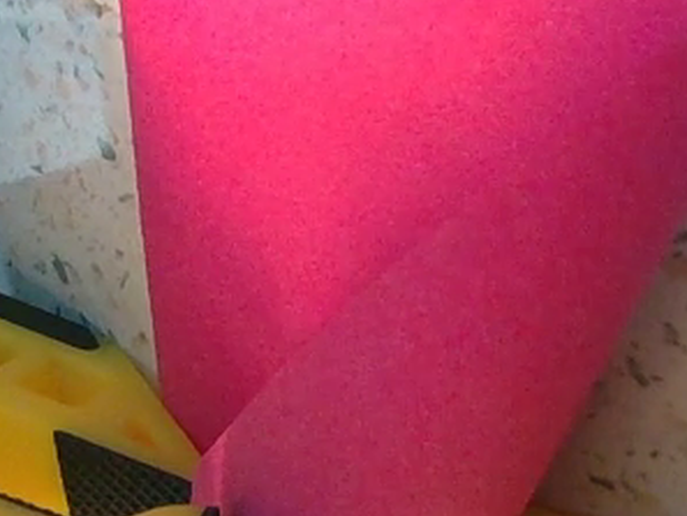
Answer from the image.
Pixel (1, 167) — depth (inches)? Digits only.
5.7

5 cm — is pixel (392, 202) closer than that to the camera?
Nope

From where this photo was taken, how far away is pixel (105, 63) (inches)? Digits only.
4.7

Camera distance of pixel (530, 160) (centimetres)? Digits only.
7.5

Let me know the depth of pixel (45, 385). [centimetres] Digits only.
12.5

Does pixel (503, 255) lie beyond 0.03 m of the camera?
Yep

